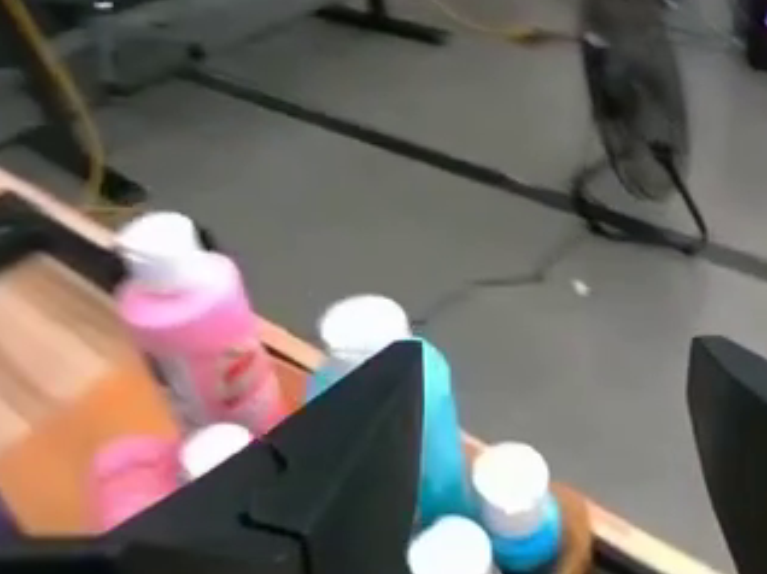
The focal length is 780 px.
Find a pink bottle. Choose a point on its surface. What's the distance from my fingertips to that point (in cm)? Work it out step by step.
Where the fingertips would meet: pixel (571, 362), depth ≈ 10.9 cm
Pink bottle: pixel (182, 302), depth ≈ 31.4 cm
Forward = object depth − fingertip depth = 31.4 − 10.9 = 20.5 cm
Right of the fingertips ≈ -13.7 cm
Down from the fingertips ≈ 1.1 cm
Distance = √(forward² + right² + down²) = √(20.5² + (-13.7)² + 1.1²) = 24.7 cm
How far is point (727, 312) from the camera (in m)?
1.685
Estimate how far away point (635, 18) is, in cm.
169.3
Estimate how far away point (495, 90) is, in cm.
264.3
